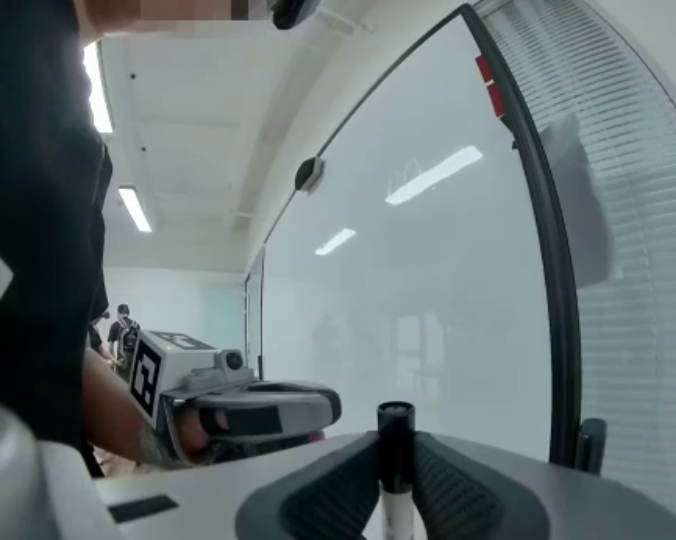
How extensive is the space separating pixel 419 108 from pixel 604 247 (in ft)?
1.011

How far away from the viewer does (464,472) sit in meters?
0.047

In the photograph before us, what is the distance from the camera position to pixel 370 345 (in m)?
0.335

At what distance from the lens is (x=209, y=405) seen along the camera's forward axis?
0.481 ft

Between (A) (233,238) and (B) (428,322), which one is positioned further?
(A) (233,238)

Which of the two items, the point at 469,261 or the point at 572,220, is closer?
the point at 572,220

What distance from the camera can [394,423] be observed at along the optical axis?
0.090 meters

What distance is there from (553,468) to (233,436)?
0.594 feet

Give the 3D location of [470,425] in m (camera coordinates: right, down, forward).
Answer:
(0.121, 0.146, 0.167)

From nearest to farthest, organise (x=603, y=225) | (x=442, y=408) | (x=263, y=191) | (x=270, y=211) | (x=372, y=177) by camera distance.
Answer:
(x=603, y=225)
(x=442, y=408)
(x=372, y=177)
(x=270, y=211)
(x=263, y=191)

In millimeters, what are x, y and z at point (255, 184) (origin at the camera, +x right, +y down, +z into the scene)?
(-1158, -1184, 3332)

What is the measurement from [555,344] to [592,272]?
6.4cm

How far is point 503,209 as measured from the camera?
18.0cm

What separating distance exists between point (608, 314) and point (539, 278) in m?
0.060

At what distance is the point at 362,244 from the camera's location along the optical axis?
15.34 inches

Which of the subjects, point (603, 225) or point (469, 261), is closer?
point (603, 225)

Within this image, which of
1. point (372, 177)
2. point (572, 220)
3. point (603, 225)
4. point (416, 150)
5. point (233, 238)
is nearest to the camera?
point (603, 225)

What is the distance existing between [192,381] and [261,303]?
3.556 feet

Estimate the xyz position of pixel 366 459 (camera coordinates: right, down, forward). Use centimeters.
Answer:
(0.8, 8.0, 8.0)

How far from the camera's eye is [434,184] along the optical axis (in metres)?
0.264

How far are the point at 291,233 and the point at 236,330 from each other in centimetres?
384.8

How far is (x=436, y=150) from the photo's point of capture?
26.9 centimetres

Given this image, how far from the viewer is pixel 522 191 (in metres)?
0.164
